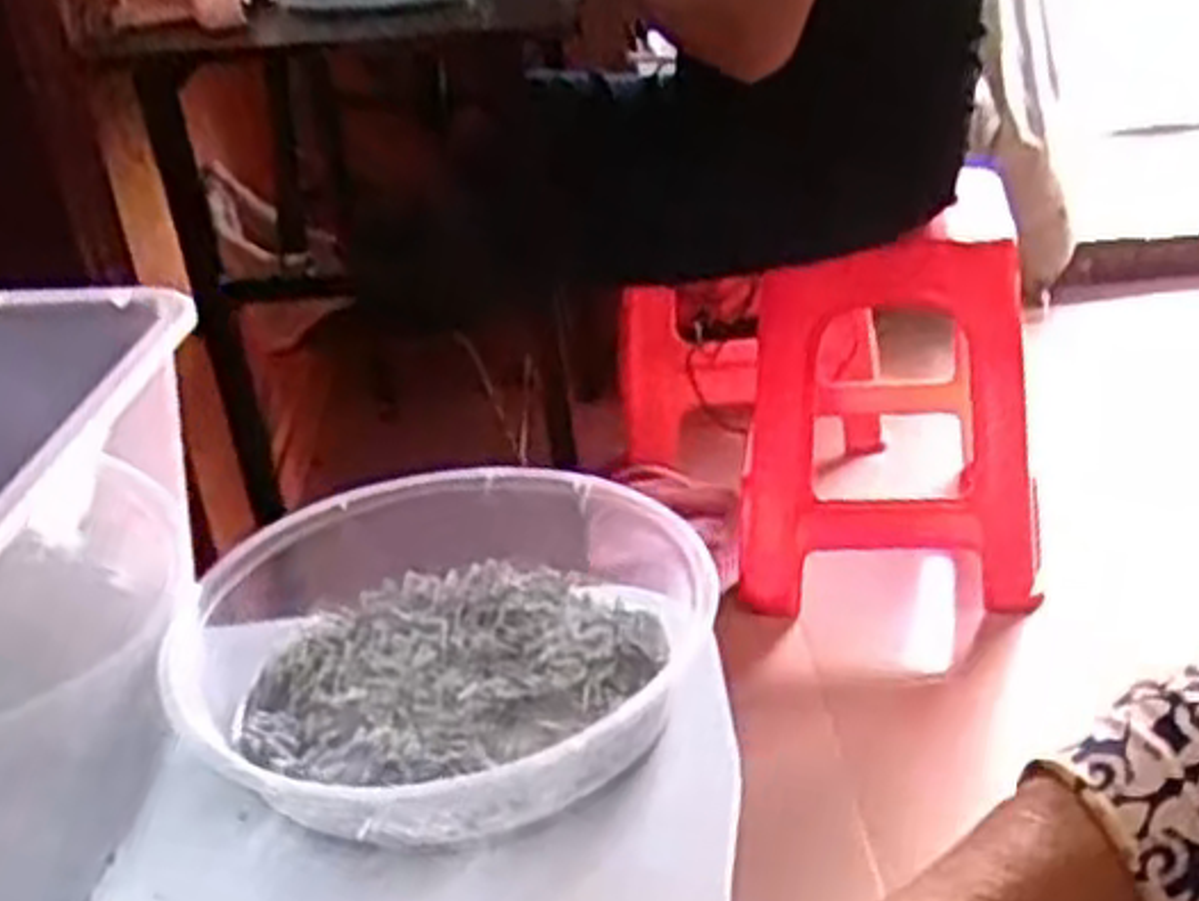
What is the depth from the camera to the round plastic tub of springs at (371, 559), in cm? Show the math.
Opposite edges: (163, 639), (712, 639)
Real size across the line of sight ≈ 19.4 cm
Size in pixels = 712 - 163 = 549 px
Focal length ≈ 1430 px
Depth = focal length * real size / size in pixels = 1430 * 19.4 / 549 = 50.5 cm
